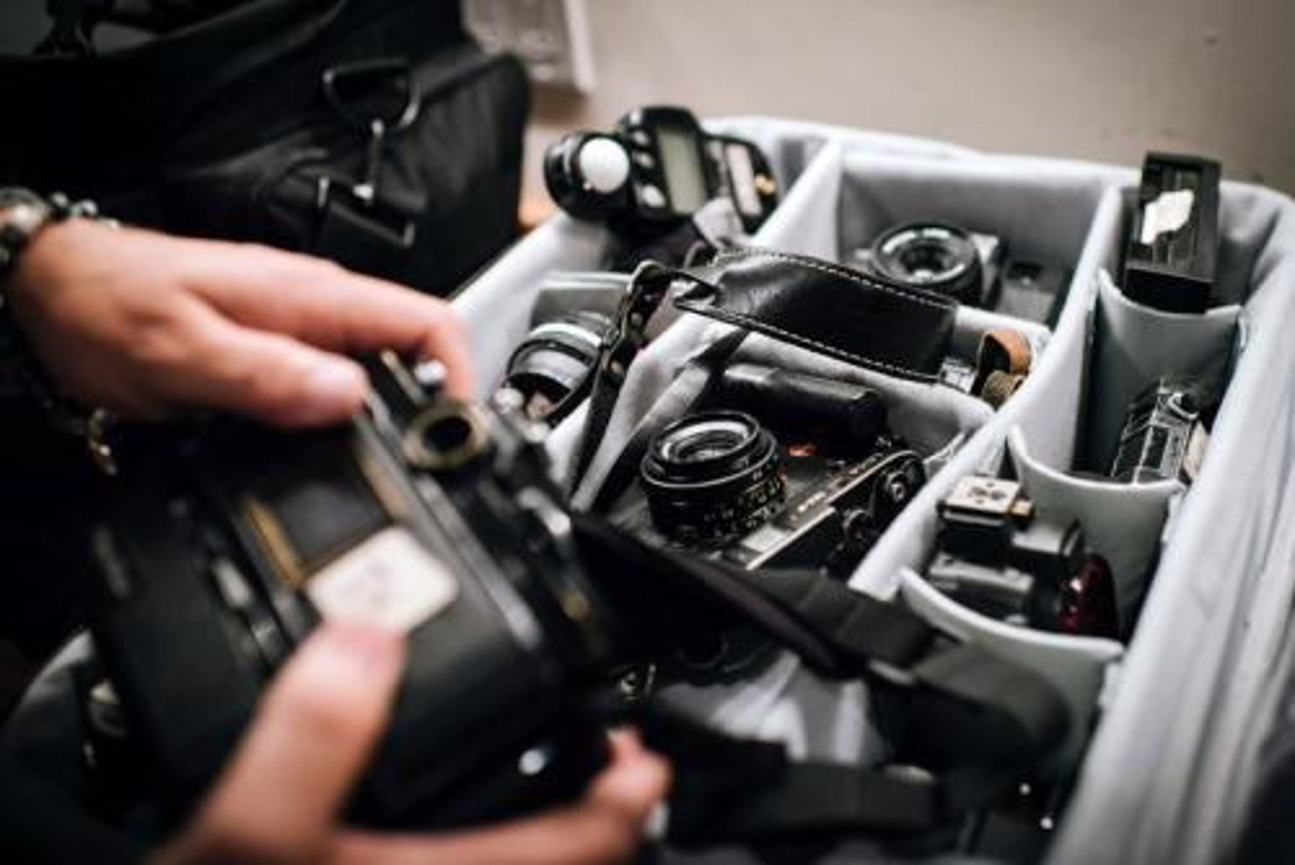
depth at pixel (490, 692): 28.0 cm
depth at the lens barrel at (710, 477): 39.0 cm
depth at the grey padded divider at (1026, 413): 43.5 cm
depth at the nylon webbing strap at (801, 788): 31.6 cm
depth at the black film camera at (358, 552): 29.9 cm
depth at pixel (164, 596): 31.3 cm
